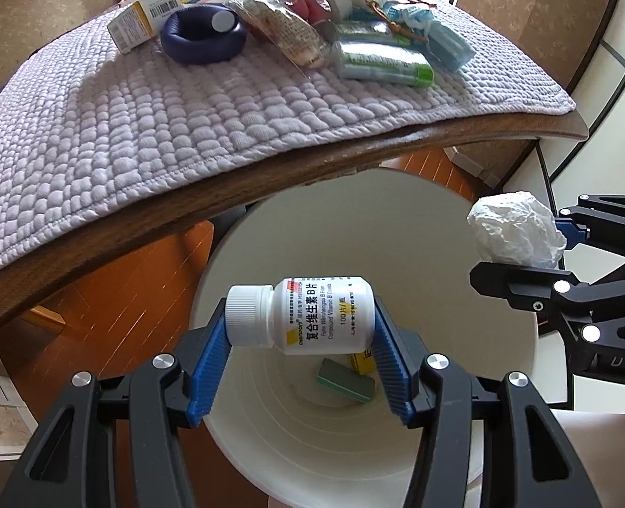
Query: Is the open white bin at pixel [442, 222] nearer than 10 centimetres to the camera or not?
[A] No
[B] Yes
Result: [A]
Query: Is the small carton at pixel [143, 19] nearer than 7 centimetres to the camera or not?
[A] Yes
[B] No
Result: [B]
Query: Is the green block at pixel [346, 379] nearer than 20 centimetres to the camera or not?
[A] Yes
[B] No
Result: [B]
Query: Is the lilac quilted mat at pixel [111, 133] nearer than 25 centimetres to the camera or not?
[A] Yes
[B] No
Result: [A]
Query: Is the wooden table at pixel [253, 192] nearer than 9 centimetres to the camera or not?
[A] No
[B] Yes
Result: [A]
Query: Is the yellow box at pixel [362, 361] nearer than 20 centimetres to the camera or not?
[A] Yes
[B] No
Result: [B]
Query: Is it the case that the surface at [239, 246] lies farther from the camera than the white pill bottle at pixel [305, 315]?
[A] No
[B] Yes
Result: [B]
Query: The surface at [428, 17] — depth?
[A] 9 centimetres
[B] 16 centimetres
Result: [B]
